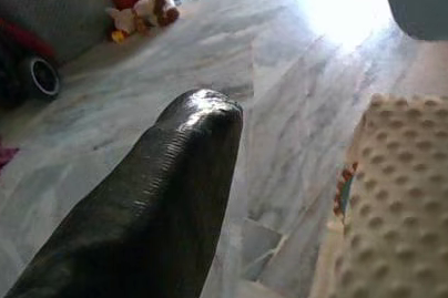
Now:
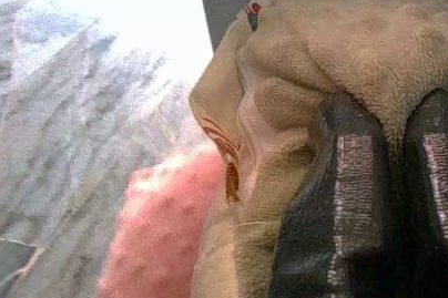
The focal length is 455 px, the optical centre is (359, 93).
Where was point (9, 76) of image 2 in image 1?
[252, 94]
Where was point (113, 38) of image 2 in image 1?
[325, 62]
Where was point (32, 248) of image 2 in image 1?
[279, 235]
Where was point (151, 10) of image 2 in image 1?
[354, 37]
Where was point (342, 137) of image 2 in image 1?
moved
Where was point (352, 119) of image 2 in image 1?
moved
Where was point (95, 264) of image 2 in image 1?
hidden
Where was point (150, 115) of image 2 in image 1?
hidden
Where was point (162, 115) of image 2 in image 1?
hidden
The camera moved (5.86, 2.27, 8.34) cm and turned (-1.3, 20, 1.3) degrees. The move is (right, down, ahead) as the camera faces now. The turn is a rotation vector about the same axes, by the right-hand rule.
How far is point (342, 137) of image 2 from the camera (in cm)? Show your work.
In image 1: it moved, so can't triangulate
Depth ≈ 7.4 cm
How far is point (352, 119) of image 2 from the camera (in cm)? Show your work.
In image 1: it moved, so can't triangulate
Depth ≈ 8.1 cm
